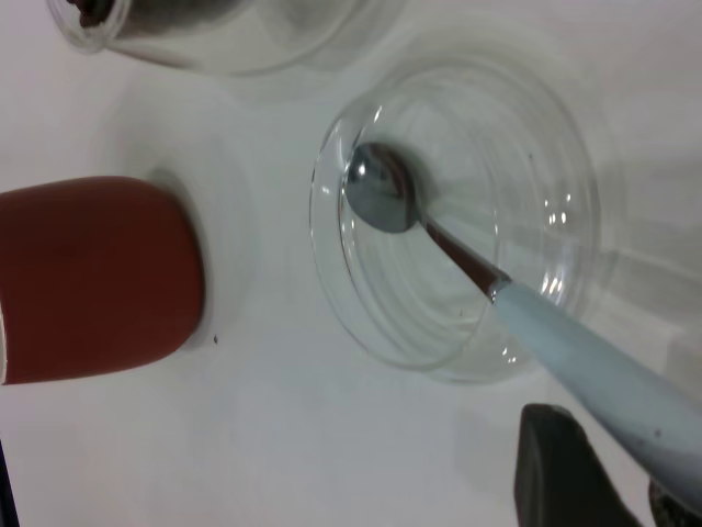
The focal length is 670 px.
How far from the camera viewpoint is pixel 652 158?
14.4 centimetres

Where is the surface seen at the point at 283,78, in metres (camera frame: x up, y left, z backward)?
(0.069, 0.022, -0.243)

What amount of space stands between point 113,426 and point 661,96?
1.391 feet

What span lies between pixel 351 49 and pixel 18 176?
1.454 feet

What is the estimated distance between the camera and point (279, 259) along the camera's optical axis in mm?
265

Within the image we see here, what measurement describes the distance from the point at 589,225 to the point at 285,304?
0.14m

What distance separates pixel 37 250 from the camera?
0.27m

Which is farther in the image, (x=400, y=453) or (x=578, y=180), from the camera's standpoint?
(x=400, y=453)

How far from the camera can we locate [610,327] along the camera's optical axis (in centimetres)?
15.8

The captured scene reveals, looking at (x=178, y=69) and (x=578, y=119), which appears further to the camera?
(x=178, y=69)

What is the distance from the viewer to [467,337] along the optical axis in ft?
0.63

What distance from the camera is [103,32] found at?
17.3 centimetres

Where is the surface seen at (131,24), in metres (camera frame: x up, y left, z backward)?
(0.061, 0.054, -0.169)

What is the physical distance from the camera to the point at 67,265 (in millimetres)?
278

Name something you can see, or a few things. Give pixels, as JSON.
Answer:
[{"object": "handle", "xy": [592, 368]}]

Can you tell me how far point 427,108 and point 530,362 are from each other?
0.08 metres

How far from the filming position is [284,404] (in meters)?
0.28

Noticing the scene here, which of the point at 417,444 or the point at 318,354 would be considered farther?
the point at 318,354
